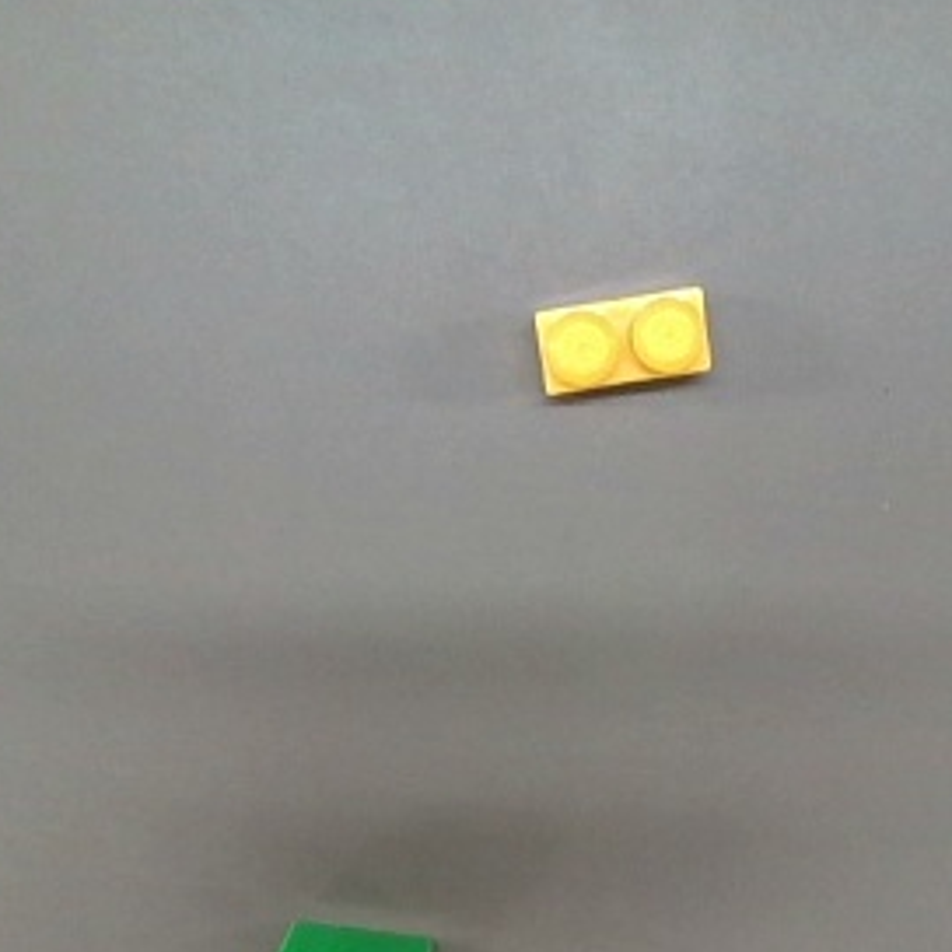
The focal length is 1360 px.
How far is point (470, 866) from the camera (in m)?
0.568
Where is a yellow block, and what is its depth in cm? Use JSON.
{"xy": [628, 341], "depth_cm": 51.1}
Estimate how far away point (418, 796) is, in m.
0.561
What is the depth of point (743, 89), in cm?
50.0
